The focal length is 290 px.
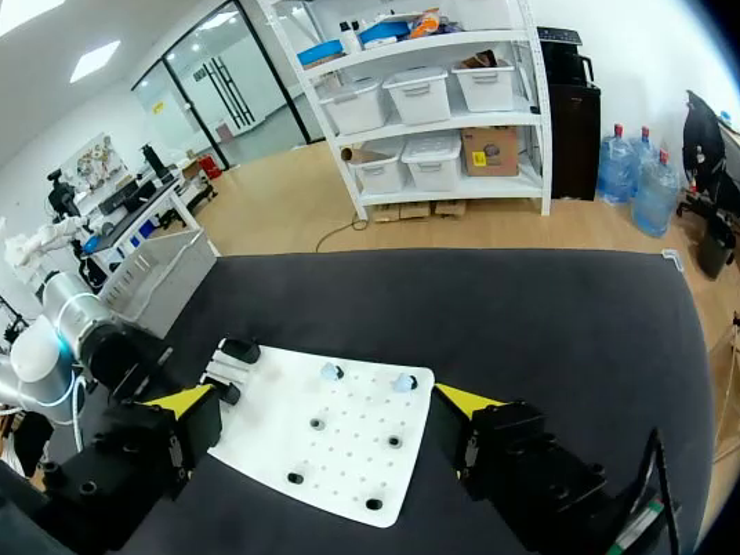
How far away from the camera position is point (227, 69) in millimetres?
2733

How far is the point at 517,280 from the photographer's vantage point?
1.049 ft

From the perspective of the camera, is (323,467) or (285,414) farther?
(285,414)

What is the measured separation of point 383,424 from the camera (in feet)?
0.809

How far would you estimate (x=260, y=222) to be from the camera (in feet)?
7.693

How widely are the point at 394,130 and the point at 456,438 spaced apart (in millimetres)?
1494

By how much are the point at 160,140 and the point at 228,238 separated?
323.8 centimetres

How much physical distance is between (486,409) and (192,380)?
41.7 centimetres

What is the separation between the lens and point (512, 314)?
29.2 cm

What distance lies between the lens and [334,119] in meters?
1.363

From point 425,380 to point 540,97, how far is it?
4.562 feet

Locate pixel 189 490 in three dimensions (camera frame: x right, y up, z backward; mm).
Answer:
(-205, -256, -227)

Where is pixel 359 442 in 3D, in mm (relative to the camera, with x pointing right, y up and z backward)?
(-6, -152, -239)

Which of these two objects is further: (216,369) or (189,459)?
(216,369)

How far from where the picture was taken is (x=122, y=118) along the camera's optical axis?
2787 mm

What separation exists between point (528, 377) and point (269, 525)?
0.287 meters

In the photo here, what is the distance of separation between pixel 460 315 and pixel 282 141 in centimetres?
399.2

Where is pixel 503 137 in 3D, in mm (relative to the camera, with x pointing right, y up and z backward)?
(734, 746, -1324)

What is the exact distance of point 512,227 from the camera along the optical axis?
1.458 meters

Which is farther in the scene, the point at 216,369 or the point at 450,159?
the point at 450,159

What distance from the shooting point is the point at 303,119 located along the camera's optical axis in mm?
3286

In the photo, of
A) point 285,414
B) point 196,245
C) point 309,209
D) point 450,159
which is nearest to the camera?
point 285,414

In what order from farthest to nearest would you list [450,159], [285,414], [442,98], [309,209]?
1. [309,209]
2. [450,159]
3. [442,98]
4. [285,414]
